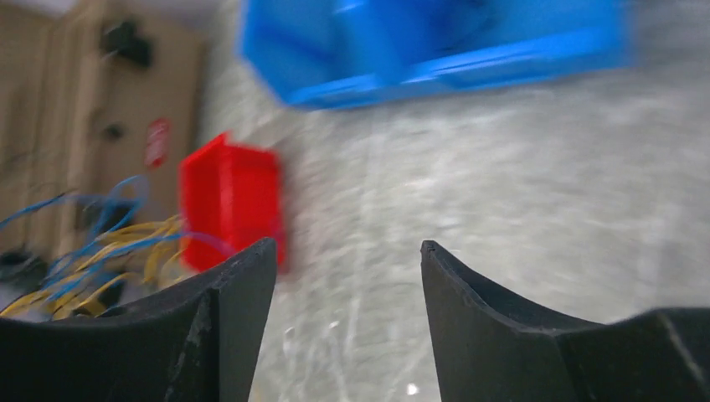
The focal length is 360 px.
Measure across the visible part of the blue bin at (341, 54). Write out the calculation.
Actual span ≈ 30.7 cm
Opposite edges: (242, 54), (628, 54)
Span in the image = 628 − 242 = 386 px
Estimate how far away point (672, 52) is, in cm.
21.7
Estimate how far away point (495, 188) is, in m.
0.28
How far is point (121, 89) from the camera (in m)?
0.55
